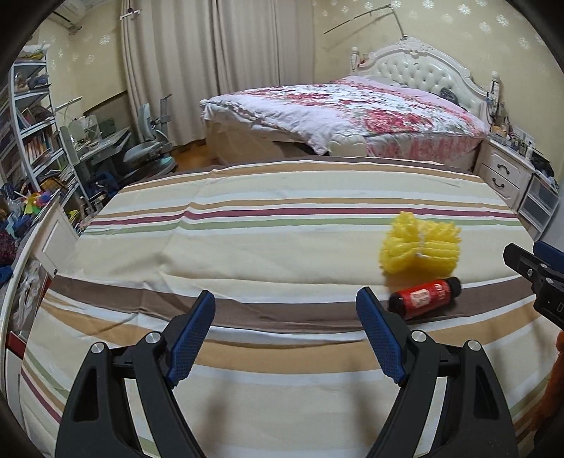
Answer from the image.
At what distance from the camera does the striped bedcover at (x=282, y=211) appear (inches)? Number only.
9.9
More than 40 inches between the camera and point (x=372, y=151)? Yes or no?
no
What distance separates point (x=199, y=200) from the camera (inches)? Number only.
11.2
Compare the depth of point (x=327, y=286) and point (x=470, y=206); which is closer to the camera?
point (x=327, y=286)
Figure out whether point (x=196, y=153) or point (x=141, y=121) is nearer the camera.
point (x=141, y=121)
